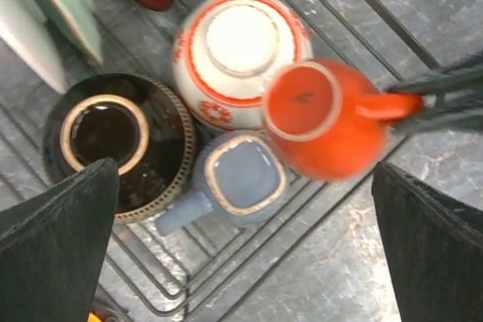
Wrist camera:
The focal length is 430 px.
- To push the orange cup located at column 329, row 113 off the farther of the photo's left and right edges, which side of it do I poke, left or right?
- Right.
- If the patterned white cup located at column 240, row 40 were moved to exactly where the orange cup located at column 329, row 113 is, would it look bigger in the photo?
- Yes.
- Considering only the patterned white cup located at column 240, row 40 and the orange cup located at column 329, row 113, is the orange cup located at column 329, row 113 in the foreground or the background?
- The foreground.
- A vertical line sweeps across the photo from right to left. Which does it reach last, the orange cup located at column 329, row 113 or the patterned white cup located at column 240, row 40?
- The patterned white cup.
